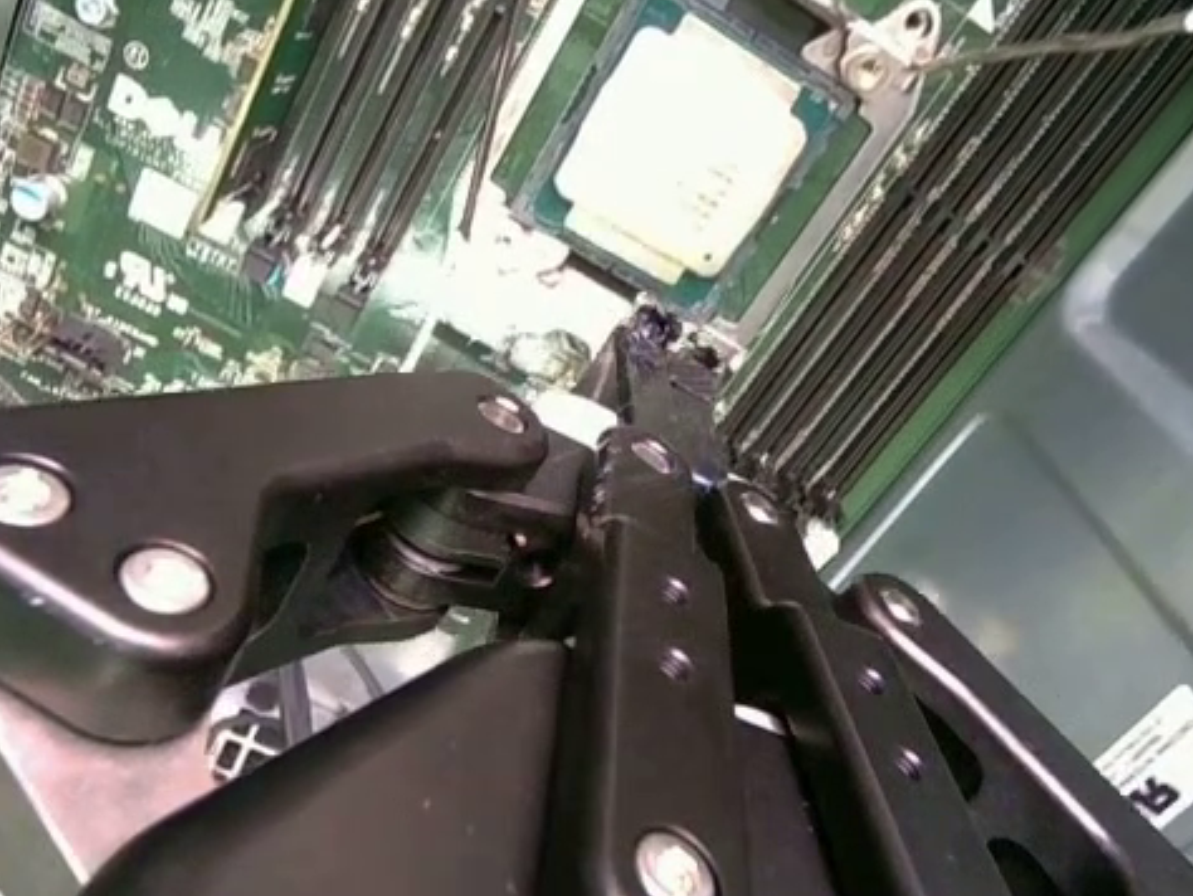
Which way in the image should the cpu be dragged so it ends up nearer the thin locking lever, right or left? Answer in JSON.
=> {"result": "right"}
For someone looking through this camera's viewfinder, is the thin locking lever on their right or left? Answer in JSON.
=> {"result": "right"}
